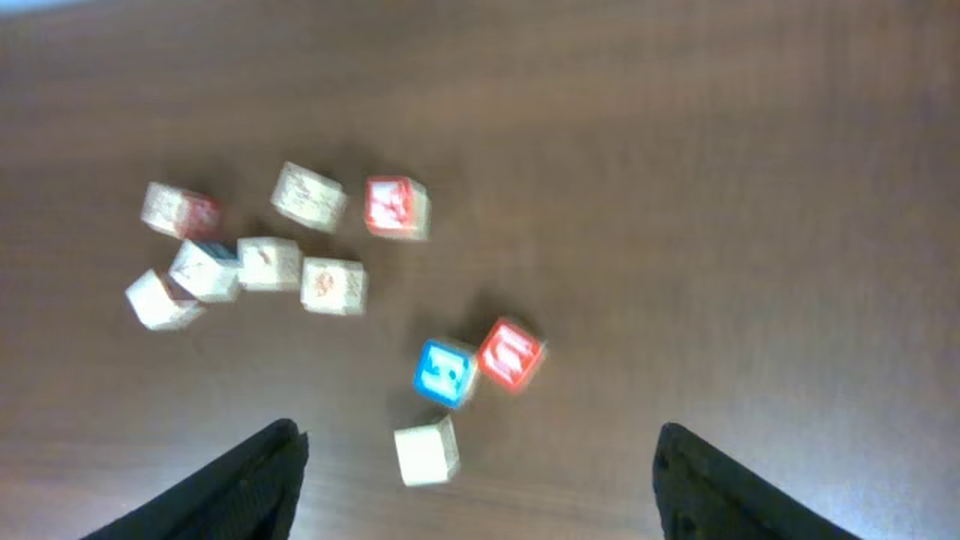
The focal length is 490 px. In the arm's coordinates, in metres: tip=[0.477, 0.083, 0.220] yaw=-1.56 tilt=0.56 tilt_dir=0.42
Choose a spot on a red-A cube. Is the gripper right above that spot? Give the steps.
Red-A cube: pixel (512, 353)
Spot straight below the gripper: (563, 351)
Offset right in the picture ≈ -0.028 m
Offset up in the picture ≈ 0.000 m
Picture right, in the arm's axes = (cos(yaw), sin(yaw)) = (cos(-1.56), sin(-1.56)) = (0.011, -1.000)
Picture up, in the arm's axes = (-sin(yaw), cos(yaw)) = (1.000, 0.011)
Move = offset right × picture right + offset up × picture up = -0.028 × (0.011, -1.000) + 0.000 × (1.000, 0.011) = (0.000, 0.028) m
Goal = tip + move = (0.477, 0.083) + (0.000, 0.028) = (0.477, 0.111) m
Length of the move = √(0.000² + 0.028²) = 0.028 m
Lined up (within 0.02 m)? 0.028 ≥ 0.02, so no
